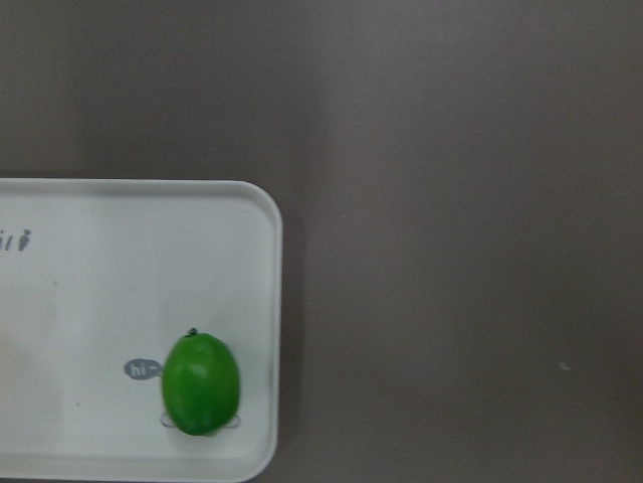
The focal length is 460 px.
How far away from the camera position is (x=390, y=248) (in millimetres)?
348

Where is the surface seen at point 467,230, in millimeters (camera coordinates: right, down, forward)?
(108, -7, 348)

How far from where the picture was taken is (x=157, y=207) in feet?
1.15

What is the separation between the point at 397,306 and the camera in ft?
1.15

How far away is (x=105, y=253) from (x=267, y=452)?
191 mm

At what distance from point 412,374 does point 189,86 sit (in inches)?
10.78

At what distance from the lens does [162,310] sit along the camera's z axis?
0.35m

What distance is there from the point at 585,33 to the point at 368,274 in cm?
24.0

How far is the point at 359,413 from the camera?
35.1 cm

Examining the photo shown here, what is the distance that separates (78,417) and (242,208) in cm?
20.1

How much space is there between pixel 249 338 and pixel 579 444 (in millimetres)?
262

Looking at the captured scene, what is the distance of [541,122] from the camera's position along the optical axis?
345 mm

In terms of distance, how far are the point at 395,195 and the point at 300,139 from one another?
8.2 centimetres

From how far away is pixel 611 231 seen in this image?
1.139 ft

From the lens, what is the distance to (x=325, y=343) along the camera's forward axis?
350 millimetres

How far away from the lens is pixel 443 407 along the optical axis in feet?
1.15

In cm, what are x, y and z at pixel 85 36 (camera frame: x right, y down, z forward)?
(-17.8, -15.2, 34.8)

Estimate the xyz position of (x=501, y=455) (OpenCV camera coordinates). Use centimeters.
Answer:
(13.5, 16.3, 35.1)
